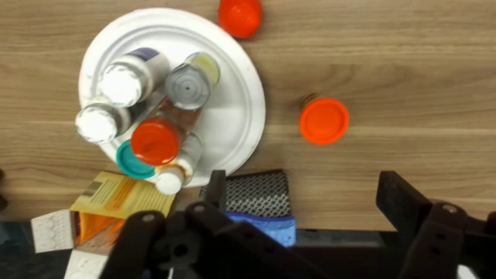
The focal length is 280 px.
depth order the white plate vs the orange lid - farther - The white plate.
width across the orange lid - 0.05m.
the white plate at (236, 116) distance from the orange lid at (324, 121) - 0.11m.
